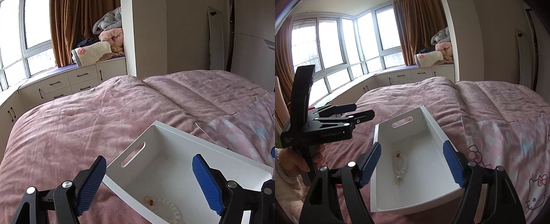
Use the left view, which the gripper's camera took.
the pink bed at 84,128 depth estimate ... 50 cm.
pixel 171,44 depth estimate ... 152 cm.
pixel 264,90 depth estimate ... 70 cm.
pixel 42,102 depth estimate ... 142 cm.
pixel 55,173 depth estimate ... 33 cm.
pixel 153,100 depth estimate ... 53 cm.
